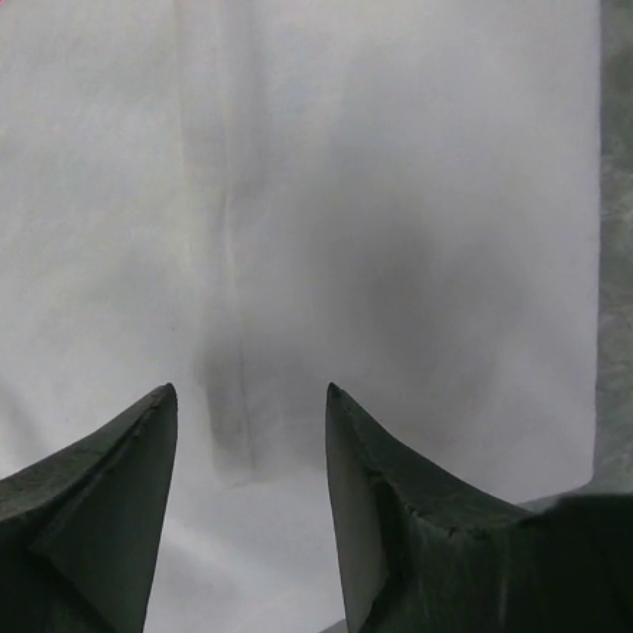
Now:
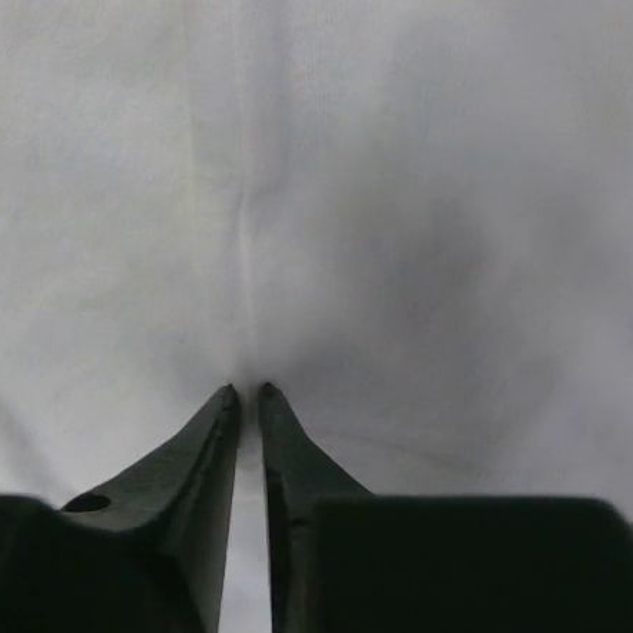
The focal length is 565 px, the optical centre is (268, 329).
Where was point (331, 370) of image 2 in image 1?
[307, 353]
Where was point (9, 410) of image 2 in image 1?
[15, 400]
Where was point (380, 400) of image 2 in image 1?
[352, 380]
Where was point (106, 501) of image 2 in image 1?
on the gripper
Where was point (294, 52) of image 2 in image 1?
[267, 73]
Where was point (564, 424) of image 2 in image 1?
[517, 400]
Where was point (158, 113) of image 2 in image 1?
[154, 126]
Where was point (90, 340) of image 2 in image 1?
[92, 330]
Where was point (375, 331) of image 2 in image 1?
[345, 316]
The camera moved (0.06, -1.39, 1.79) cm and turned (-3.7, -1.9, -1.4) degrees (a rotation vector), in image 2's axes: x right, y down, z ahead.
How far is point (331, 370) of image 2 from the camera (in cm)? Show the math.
Same point in image 1: (307, 353)
Lens distortion: small
Without the rotation = (307, 353) rotated by (3.7, 1.9, 1.4) degrees = (326, 318)
Shift in y = 318 − 370 = -52 px
Pixels from centre = 318 − 329 = -11 px
Depth = (focal length × move down − pixels from centre × move ahead) ÷ shift = (565 × (-1.39) − (-11) × 1.79) ÷ (-52) = (-785.35 − (-19.69)) ÷ (-52) = -765.66 ÷ (-52) = 14.7 cm
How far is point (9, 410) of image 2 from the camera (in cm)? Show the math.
Same point in image 1: (15, 400)
Lens distortion: small
Without the rotation = (15, 400) rotated by (3.7, 1.9, 1.4) degrees = (37, 357)
Shift in y = 357 − 410 = -53 px
Pixels from centre = 357 − 329 = 28 px
Depth = (focal length × move down − pixels from centre × move ahead) ÷ shift = (565 × (-1.39) − 28 × 1.79) ÷ (-53) = (-785.35 − 50.12) ÷ (-53) = -835.47 ÷ (-53) = 15.8 cm
